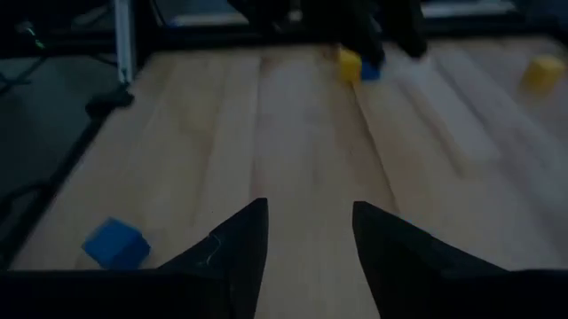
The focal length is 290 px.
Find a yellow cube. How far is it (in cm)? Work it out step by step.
Location: (545, 71)
Edges: (535, 91), (552, 56)
Apparent span = sqrt((552 - 535)^2 + (91 - 56)^2) = 39 px
Real span ≈ 5.3 cm
Distance = focal length * real span / apparent span = 290 * 5.3 / 39 = 39.4 cm
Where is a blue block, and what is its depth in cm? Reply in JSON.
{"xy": [117, 246], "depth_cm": 21.5}
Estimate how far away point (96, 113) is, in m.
0.397
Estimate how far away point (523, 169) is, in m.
0.296
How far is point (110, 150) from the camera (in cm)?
34.0
